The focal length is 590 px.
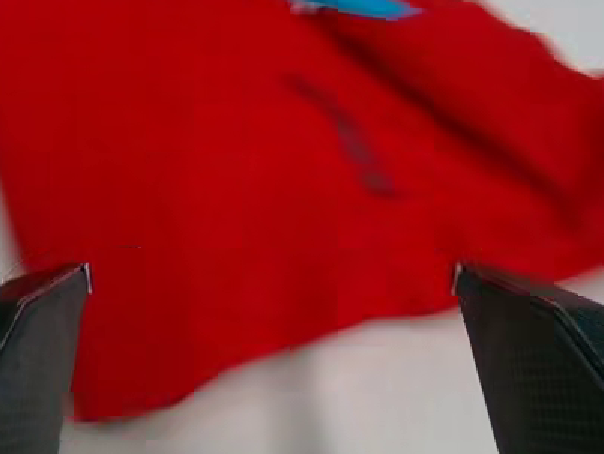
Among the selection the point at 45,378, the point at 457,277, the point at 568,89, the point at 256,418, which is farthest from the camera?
the point at 568,89

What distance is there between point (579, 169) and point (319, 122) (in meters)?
0.084

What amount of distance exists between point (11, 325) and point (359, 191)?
13.2 cm

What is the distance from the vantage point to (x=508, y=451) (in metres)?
0.086

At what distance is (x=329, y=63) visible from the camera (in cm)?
22.2

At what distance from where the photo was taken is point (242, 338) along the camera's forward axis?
0.517 ft

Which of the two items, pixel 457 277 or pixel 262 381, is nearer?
pixel 457 277

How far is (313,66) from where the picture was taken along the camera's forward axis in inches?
8.69

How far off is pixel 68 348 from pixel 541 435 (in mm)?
68

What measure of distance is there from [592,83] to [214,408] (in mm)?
174

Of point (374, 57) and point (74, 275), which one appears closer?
point (74, 275)

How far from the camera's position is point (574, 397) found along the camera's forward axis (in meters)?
0.070

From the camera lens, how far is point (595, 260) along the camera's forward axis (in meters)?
0.181

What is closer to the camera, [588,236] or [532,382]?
[532,382]

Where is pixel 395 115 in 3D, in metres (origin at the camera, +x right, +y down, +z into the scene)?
(0.032, -0.039, 0.208)

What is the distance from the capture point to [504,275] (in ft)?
0.307

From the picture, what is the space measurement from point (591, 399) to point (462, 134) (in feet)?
0.471

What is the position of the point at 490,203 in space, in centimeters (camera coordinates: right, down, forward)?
(5.7, -0.7, 18.6)

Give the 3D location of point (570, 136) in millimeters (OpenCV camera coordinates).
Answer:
(89, -30, 205)

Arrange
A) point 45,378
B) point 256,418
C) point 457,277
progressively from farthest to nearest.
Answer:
point 256,418 → point 457,277 → point 45,378

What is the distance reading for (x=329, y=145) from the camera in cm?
19.6

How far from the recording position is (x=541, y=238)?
182 mm

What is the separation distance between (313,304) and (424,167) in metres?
0.061
